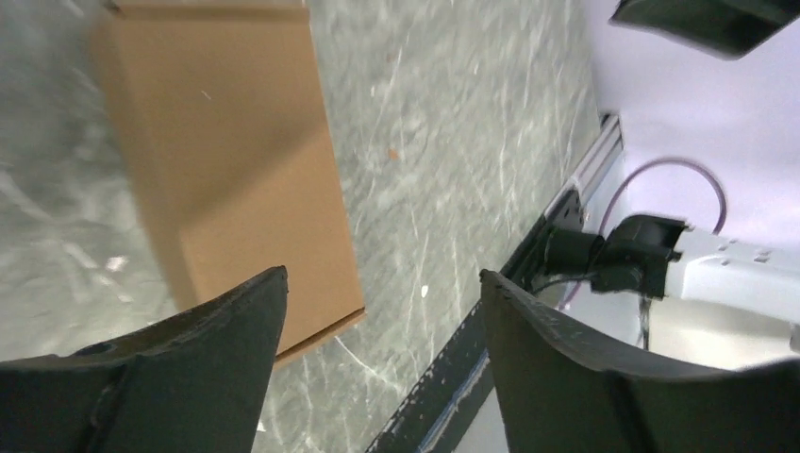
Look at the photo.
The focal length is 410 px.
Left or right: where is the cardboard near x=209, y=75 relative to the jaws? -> left
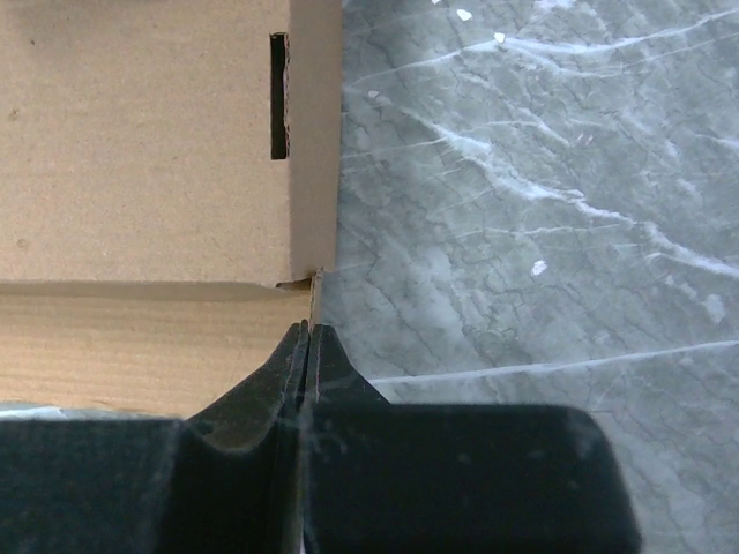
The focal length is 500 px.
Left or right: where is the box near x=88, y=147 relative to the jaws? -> left
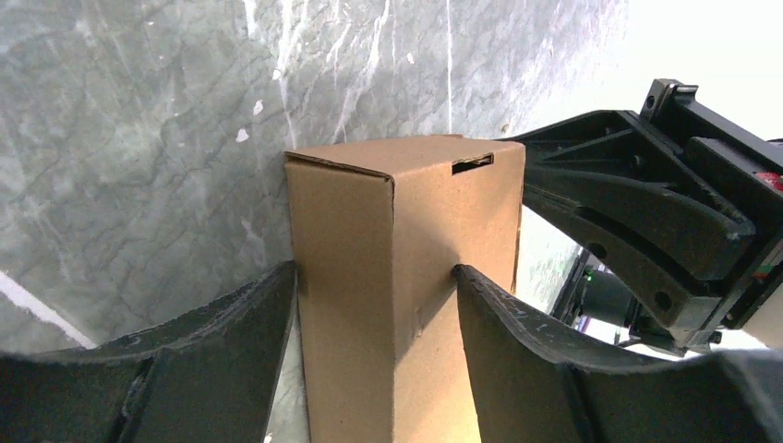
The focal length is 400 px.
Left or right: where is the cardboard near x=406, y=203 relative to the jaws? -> right
